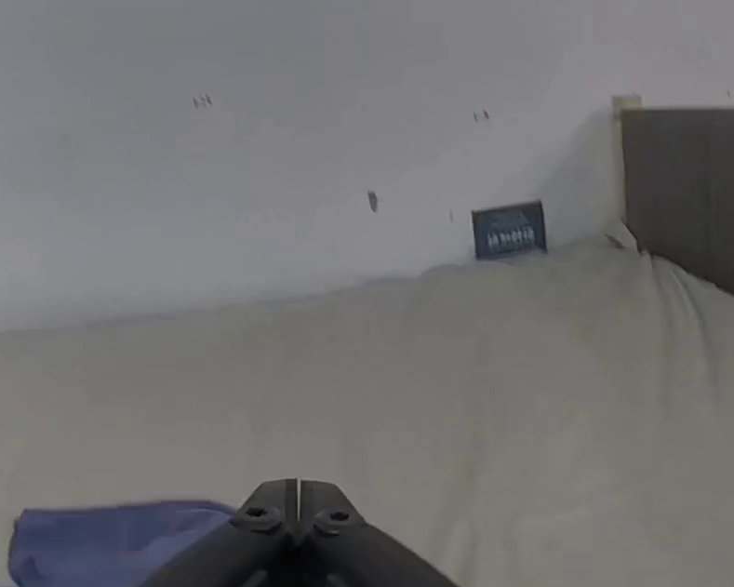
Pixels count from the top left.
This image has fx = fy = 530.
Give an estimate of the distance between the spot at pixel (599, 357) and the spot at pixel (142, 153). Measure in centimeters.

99.3 centimeters

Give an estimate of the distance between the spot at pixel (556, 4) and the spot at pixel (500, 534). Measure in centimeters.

112.3 centimeters

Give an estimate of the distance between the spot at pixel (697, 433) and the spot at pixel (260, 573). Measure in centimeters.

54.0 centimeters

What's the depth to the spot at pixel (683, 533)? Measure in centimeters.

36.6 centimeters

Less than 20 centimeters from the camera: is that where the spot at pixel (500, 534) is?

no

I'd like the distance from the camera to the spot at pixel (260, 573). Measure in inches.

3.1 inches

